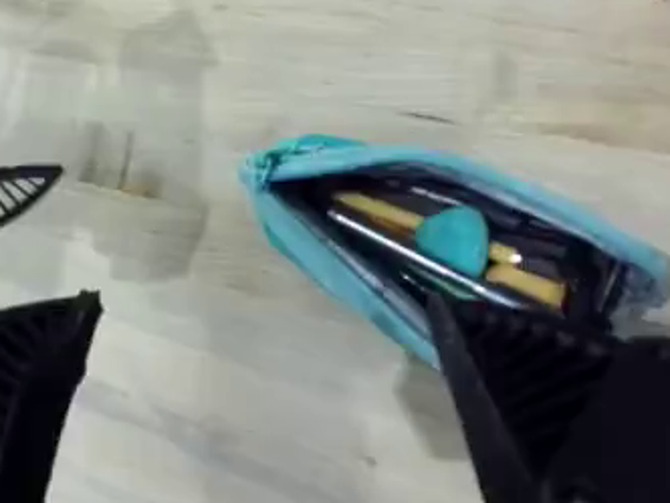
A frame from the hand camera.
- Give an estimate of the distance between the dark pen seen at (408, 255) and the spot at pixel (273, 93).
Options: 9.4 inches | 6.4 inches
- 6.4 inches
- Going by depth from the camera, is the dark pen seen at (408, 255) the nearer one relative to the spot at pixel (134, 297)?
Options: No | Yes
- Yes
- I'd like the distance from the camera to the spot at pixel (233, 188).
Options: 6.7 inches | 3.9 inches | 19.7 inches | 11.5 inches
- 19.7 inches
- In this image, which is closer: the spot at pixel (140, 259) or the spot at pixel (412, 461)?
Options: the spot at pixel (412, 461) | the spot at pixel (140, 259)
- the spot at pixel (412, 461)
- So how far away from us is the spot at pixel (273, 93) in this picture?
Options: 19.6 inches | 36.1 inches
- 19.6 inches
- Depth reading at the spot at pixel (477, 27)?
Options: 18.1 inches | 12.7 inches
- 18.1 inches
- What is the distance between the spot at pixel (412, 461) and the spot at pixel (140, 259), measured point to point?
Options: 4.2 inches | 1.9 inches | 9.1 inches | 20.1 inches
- 9.1 inches
